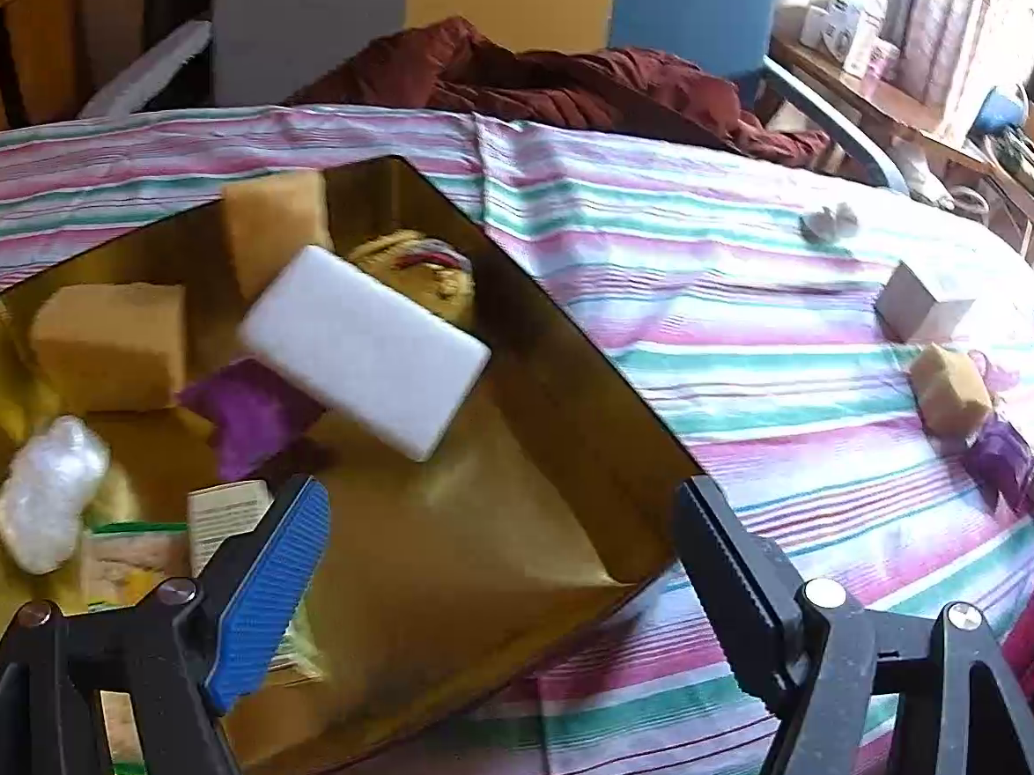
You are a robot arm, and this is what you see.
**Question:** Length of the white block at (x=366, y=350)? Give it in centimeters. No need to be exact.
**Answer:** 10

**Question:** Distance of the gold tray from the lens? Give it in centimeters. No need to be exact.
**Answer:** 21

